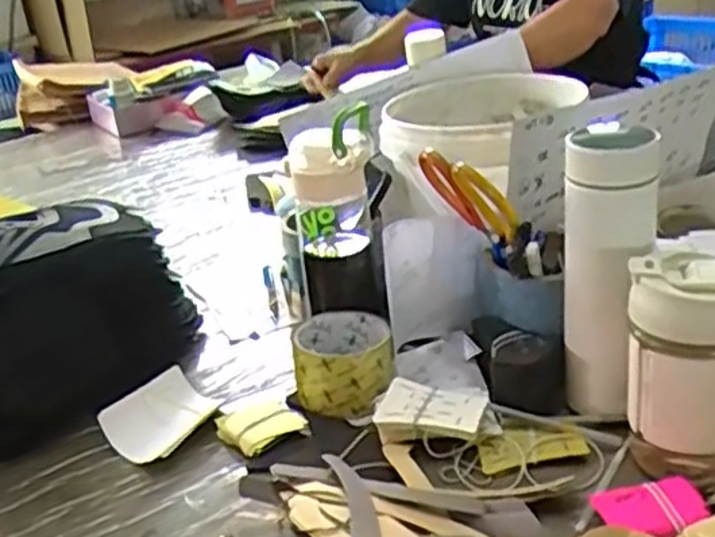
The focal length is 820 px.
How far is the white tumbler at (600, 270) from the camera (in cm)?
62.9
